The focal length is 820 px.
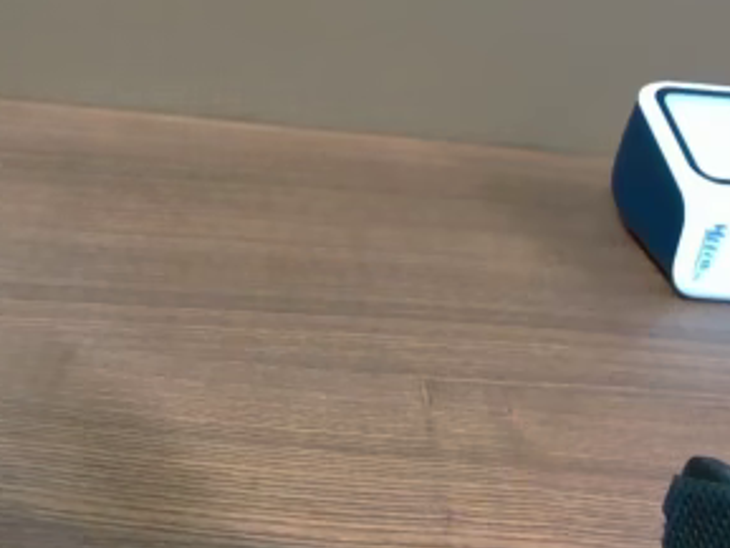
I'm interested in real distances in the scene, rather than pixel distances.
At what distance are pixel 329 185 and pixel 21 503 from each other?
0.310 meters

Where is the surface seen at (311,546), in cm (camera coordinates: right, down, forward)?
(-2.1, 9.9, 30.6)

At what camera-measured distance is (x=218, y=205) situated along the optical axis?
50.4 centimetres

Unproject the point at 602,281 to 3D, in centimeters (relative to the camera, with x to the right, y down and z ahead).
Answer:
(13.4, 0.3, 49.8)

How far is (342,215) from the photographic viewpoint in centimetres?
51.8

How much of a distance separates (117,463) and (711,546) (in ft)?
0.883

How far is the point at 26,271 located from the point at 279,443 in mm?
174

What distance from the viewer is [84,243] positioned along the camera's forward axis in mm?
445

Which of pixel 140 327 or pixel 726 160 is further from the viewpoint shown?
pixel 726 160

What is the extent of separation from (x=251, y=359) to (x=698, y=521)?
0.307 m

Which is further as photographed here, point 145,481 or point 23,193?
point 23,193

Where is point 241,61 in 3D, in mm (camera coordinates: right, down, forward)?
(-92, -157, 590)

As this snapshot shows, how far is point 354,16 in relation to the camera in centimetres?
57.8

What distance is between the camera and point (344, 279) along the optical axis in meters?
0.458

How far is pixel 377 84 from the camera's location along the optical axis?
0.608m

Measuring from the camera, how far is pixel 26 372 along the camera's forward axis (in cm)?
35.3

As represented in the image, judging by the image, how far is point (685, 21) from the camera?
599mm

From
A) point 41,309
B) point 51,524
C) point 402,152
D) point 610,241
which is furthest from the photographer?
point 402,152

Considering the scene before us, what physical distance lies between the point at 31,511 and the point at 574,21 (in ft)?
1.585

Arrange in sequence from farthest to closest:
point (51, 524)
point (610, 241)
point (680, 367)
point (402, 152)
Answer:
point (402, 152) → point (610, 241) → point (680, 367) → point (51, 524)

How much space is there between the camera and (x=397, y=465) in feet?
1.142

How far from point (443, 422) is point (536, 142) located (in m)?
0.331

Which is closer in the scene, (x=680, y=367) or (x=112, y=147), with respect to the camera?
(x=680, y=367)
